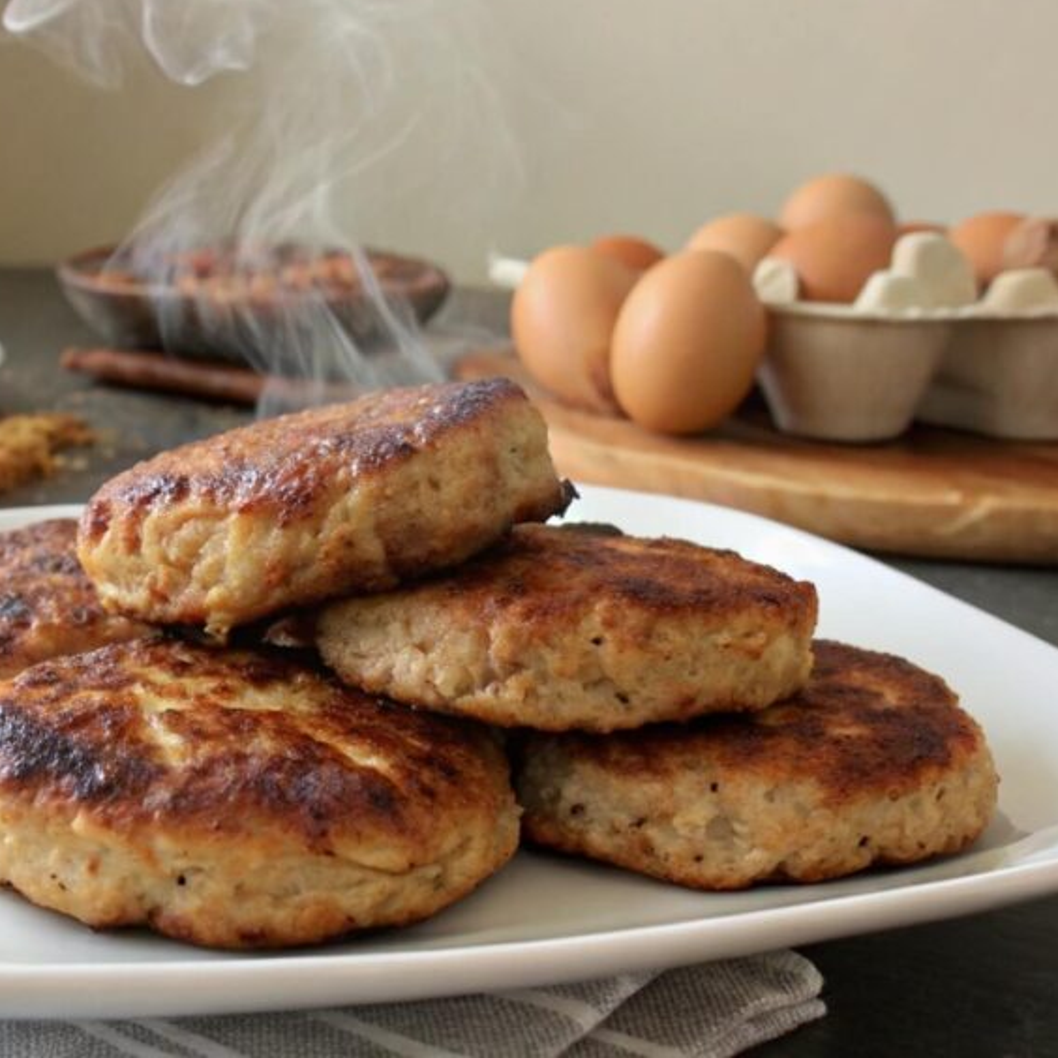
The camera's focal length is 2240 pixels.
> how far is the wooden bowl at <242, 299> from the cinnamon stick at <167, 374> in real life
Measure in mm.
About 34 millimetres.
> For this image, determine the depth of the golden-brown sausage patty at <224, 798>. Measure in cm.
About 34.9 centimetres.
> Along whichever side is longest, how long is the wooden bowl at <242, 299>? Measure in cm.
About 11.8 centimetres.
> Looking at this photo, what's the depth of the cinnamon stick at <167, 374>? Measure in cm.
About 69.8 centimetres.
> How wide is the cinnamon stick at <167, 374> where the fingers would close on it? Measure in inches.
About 0.4 inches.
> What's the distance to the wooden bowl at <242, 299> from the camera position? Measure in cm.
About 68.7 centimetres.
